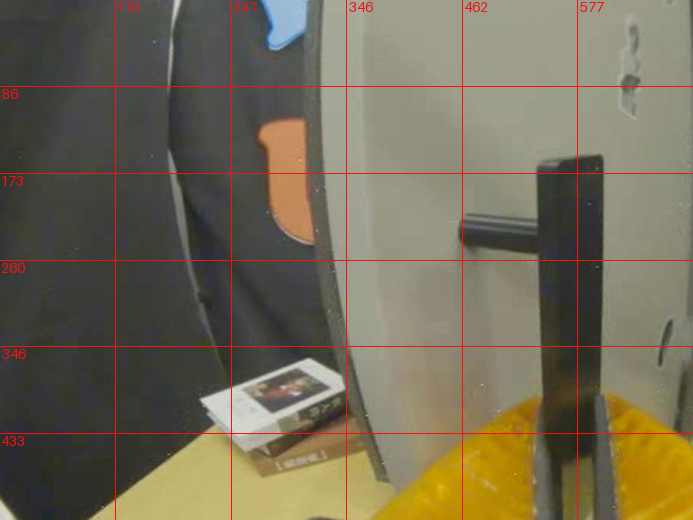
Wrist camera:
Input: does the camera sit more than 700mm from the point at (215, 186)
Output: yes
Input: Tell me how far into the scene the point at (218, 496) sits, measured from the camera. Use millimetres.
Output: 754mm
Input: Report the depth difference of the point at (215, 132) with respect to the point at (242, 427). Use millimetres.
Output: 397mm
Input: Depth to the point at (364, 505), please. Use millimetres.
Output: 706mm
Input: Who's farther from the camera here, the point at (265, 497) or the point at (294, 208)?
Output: the point at (294, 208)
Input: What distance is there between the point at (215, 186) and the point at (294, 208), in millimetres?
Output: 244mm
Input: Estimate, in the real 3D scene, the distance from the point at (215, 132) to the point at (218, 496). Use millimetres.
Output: 902mm
